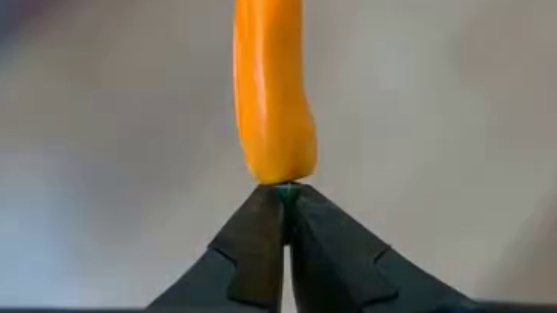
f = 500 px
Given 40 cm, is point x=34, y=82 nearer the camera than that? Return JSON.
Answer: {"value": true}
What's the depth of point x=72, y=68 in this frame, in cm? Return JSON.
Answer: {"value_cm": 17.1}
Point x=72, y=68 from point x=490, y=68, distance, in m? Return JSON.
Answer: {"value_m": 0.160}
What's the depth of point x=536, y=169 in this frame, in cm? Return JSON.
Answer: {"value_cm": 20.5}
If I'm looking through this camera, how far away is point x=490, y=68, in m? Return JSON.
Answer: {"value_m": 0.201}
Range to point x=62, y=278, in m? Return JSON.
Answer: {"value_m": 0.171}
